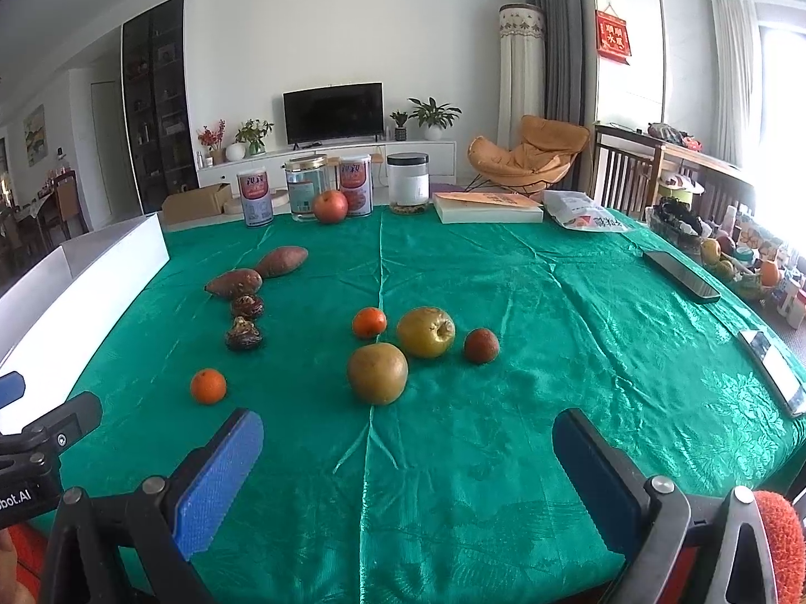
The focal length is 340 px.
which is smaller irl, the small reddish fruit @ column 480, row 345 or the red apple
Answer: The small reddish fruit.
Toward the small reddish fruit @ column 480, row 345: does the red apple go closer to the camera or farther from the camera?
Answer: Closer.
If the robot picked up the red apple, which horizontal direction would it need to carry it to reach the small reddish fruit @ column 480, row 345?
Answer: Right.
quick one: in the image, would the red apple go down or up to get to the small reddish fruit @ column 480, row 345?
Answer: Down.
